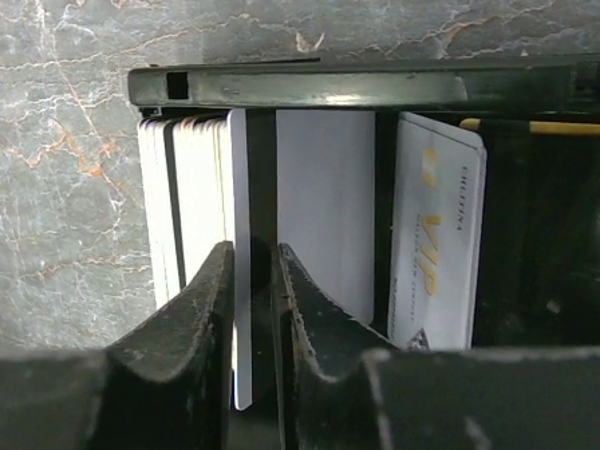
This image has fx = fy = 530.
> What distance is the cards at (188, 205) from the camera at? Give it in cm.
15
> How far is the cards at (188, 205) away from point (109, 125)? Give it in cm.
12
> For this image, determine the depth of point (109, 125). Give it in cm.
25
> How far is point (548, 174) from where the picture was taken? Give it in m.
0.14
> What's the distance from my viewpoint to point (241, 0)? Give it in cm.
20
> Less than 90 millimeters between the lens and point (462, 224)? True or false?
False.
